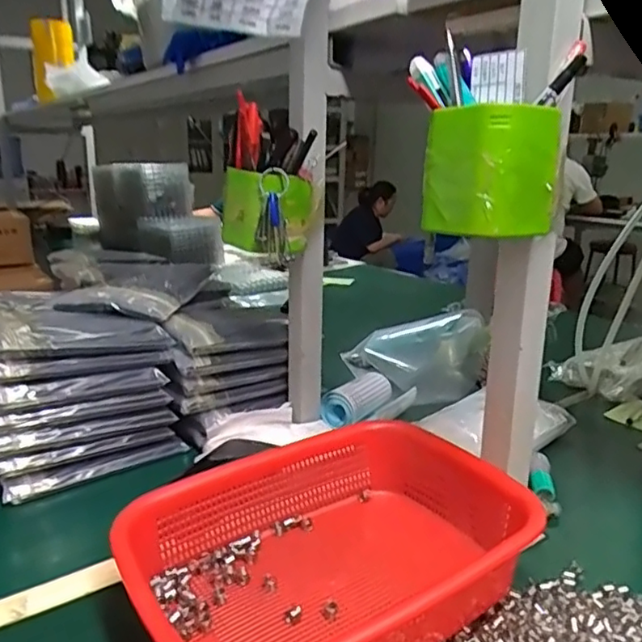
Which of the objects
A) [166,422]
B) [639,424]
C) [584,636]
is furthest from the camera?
[639,424]

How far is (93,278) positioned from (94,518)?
389 mm

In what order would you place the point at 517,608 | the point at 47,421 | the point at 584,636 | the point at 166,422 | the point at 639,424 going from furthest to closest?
the point at 639,424 > the point at 166,422 > the point at 47,421 > the point at 517,608 > the point at 584,636

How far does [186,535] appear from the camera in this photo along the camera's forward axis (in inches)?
18.98

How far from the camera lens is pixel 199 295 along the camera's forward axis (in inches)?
32.83

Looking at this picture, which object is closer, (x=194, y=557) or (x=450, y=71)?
(x=450, y=71)

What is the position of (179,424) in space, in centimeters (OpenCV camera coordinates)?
(-16.4, 12.0, 69.2)

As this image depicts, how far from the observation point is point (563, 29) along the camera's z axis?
401mm

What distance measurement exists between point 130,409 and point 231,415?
0.12 metres

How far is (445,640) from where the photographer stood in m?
0.41

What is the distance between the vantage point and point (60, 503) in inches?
24.69

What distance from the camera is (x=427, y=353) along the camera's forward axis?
0.89 metres

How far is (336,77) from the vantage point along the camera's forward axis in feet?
2.21

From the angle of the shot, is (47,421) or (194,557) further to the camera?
(47,421)

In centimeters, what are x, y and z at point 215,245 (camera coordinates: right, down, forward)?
(-34.5, -24.7, 195.1)

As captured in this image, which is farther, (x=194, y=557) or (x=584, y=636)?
(x=194, y=557)

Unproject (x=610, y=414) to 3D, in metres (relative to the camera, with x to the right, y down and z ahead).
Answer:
(0.393, 0.127, 0.811)

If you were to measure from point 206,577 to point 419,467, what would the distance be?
0.685 feet

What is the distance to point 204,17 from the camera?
27.09 inches

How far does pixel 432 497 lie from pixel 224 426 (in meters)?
0.27

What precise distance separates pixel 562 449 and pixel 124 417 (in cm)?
51.6

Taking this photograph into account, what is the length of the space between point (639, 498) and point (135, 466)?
0.57m

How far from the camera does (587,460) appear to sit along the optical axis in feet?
2.35
